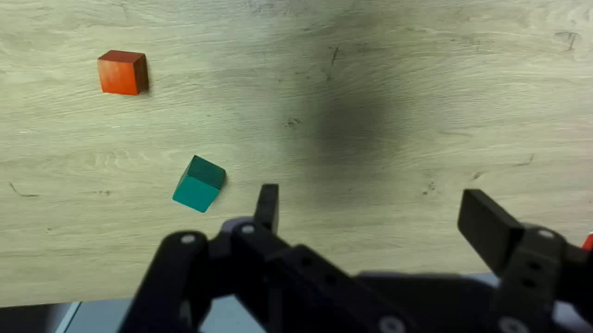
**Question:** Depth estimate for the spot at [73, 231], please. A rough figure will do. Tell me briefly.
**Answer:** 54 centimetres or so.

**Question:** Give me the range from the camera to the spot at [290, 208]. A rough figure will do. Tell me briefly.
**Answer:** Roughly 54 centimetres from the viewpoint.

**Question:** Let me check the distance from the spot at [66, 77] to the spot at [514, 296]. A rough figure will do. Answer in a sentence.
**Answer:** It comes to 48 centimetres.

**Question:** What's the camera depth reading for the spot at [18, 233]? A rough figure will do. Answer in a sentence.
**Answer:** It's about 54 centimetres away.

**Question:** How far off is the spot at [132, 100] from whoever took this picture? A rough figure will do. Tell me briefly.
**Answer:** Roughly 43 centimetres.

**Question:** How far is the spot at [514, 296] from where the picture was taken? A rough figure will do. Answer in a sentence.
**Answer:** The depth is 8 centimetres.

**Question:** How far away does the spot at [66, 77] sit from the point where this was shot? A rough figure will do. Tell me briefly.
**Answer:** 41 centimetres, roughly.

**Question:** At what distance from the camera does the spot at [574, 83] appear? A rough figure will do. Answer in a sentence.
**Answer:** The depth is 45 centimetres.

